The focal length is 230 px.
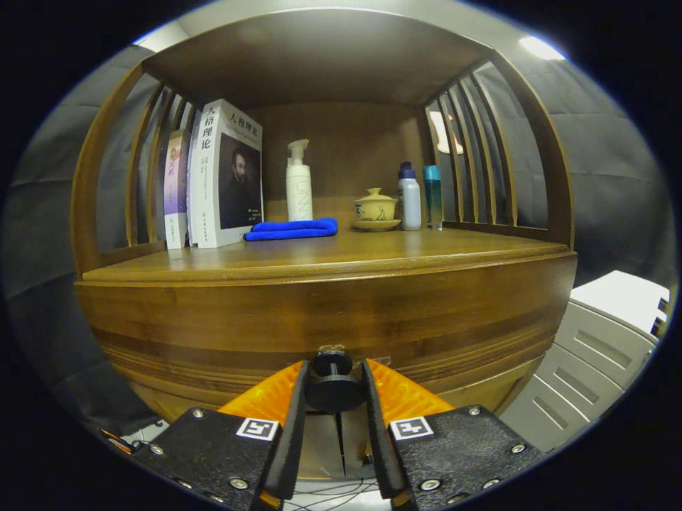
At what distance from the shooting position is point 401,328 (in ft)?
0.482

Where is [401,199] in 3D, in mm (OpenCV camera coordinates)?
(105, -112, 387)

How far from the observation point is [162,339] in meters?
0.134

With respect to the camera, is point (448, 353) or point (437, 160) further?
point (437, 160)

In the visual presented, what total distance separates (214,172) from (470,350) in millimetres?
369

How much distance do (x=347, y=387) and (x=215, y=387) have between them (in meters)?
0.119

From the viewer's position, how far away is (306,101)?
1.407ft

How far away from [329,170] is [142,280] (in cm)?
43.7

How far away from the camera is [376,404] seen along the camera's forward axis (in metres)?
0.082

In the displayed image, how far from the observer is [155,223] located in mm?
271

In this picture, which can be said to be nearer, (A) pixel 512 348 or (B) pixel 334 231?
(A) pixel 512 348

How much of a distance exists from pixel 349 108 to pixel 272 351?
568 millimetres

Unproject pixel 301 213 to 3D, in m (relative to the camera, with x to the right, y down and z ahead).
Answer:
(-0.066, -0.080, 0.381)

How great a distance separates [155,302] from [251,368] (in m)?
0.094

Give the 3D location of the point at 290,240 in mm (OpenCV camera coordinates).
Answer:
(-67, -23, 309)

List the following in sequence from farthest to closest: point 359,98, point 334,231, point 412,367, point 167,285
point 359,98 → point 334,231 → point 412,367 → point 167,285

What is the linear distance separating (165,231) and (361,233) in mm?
324

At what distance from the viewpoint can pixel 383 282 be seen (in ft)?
0.464

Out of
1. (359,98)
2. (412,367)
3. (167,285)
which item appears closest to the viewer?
(167,285)

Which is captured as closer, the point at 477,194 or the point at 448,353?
the point at 448,353

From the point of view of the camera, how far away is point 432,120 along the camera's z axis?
0.431 metres

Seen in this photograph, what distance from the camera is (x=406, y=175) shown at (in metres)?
0.376

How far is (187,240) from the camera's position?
0.318 metres
